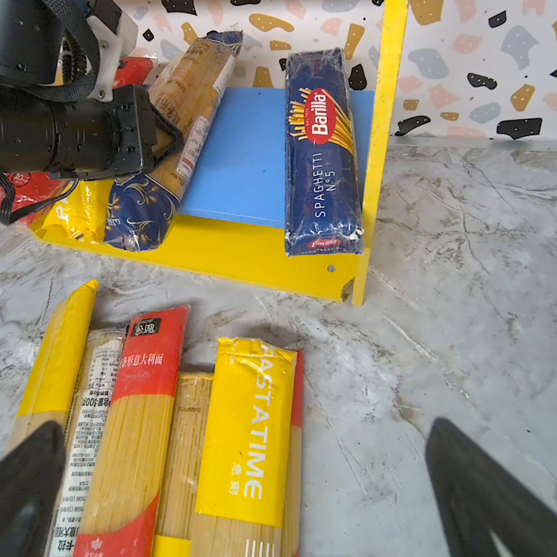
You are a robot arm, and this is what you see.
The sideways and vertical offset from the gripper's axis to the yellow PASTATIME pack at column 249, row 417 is 6 mm right and 218 mm down.
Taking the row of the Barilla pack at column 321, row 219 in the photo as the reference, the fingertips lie below it.
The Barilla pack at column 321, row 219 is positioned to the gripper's right.
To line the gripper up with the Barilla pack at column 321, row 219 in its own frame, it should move 65 mm right and 43 mm down.
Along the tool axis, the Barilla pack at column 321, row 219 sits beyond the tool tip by 212 mm.
